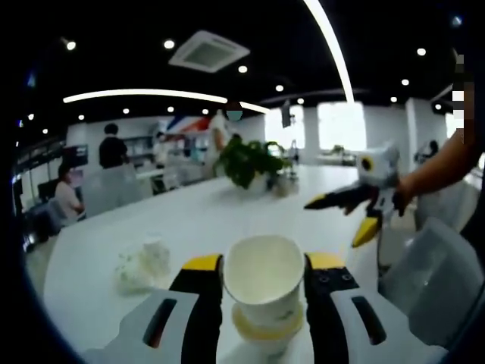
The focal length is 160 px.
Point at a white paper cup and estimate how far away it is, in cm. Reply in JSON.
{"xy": [267, 282], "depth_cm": 8.7}
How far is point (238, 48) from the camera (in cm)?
164.7
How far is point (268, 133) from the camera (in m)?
6.006
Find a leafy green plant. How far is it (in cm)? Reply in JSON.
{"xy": [243, 161], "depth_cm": 71.0}
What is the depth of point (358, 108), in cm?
401.8
